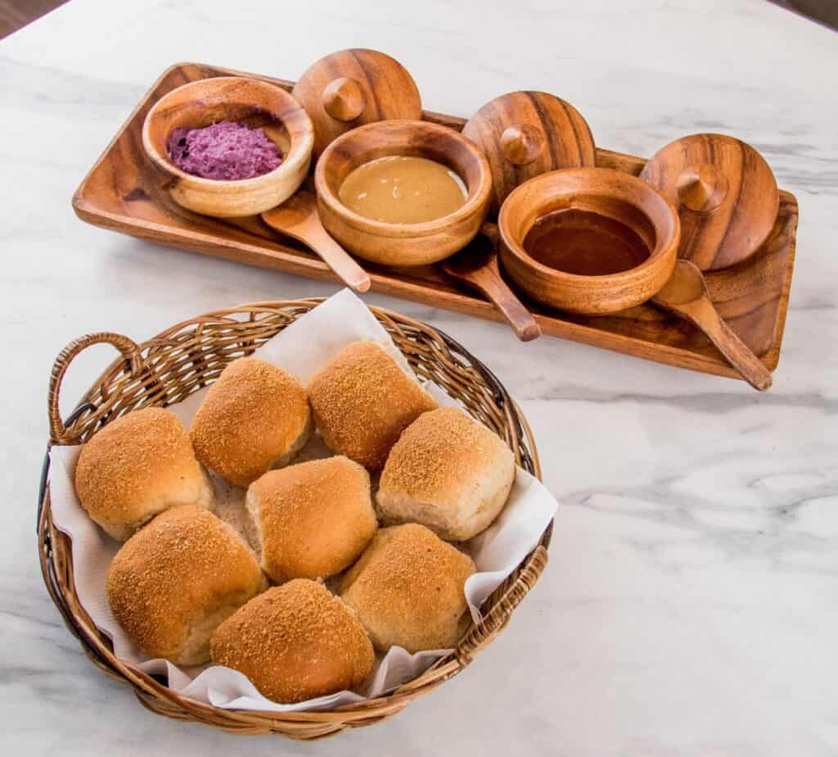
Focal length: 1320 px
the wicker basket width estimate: 25.4 cm
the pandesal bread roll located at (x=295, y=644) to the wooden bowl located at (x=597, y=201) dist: 33.7 cm
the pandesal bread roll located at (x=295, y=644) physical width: 6.8 cm
